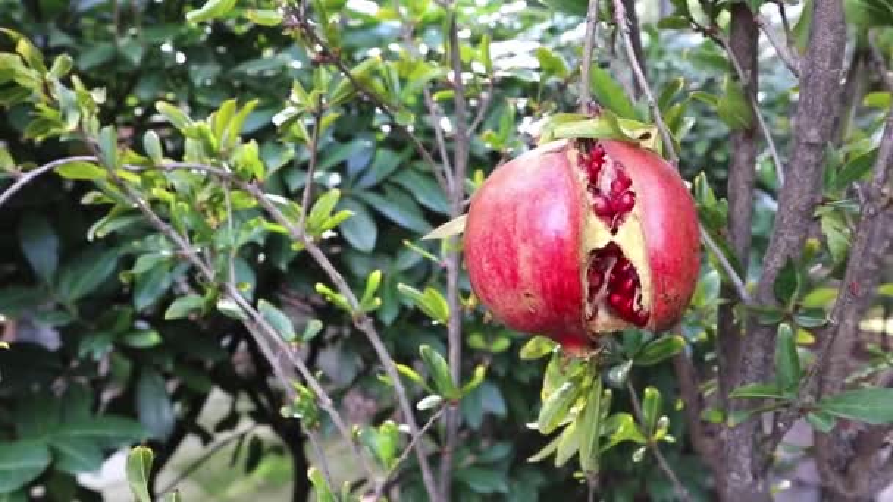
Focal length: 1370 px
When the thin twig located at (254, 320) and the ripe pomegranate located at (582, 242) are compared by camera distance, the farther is the thin twig.
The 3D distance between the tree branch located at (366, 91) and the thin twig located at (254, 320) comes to 14 cm.
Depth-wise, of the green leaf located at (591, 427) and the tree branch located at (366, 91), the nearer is the green leaf.
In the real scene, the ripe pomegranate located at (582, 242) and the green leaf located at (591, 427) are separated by 12 cm, point to point.
